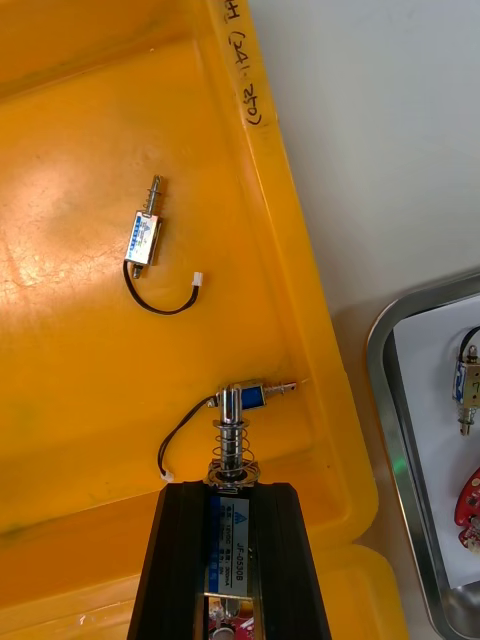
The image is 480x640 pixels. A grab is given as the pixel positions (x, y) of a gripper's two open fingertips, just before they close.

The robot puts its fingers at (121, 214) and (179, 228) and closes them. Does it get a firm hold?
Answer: Yes

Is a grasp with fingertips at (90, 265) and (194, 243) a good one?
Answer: No

